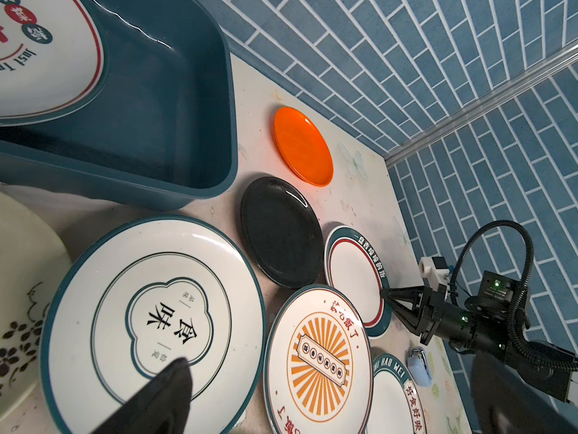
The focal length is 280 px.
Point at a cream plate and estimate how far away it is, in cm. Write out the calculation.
Pixel: (155, 298)
Opposite edges: (45, 325), (264, 323)
Size in pixels = sqrt((264 - 45)**2 + (325 - 323)**2) = 219 px
True size ~ 17.9 cm
Distance from the camera = focal length * true size / size in pixels = 280 * 17.9 / 219 = 22.9 cm
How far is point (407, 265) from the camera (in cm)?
72.7
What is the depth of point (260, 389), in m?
0.300
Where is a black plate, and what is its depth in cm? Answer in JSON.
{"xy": [280, 227], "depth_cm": 39.9}
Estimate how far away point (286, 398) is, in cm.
31.3
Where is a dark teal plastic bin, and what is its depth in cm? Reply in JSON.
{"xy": [144, 148], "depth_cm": 29.0}
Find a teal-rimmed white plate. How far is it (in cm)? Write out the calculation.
Pixel: (353, 266)
Opposite edges: (328, 235), (390, 318)
Size in pixels = sqrt((390 - 328)**2 + (318 - 235)**2) = 104 px
True size ~ 18.5 cm
Distance from the camera = focal length * true size / size in pixels = 280 * 18.5 / 104 = 49.8 cm
